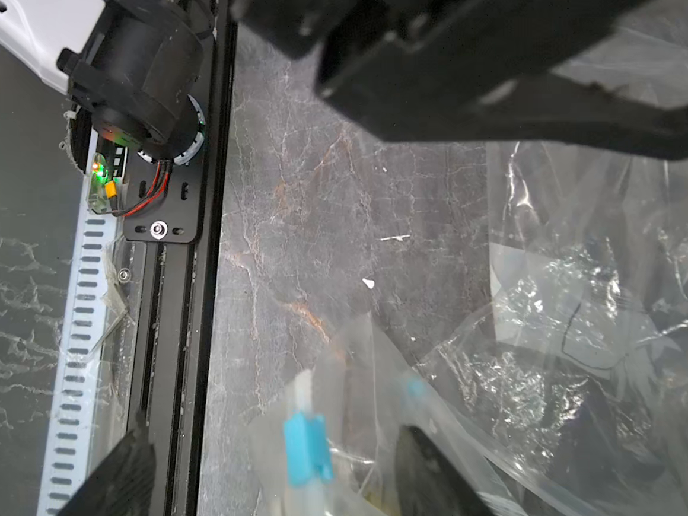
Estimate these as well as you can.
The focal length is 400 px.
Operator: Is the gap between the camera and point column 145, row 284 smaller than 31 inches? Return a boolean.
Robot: True
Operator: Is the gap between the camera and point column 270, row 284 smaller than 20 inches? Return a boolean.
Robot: True
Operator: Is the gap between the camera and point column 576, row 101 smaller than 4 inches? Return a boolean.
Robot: True
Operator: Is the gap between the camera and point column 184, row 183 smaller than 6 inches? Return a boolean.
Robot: False
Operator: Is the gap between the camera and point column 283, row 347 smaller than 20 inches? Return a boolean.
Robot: True
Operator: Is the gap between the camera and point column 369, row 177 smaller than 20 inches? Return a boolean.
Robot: True
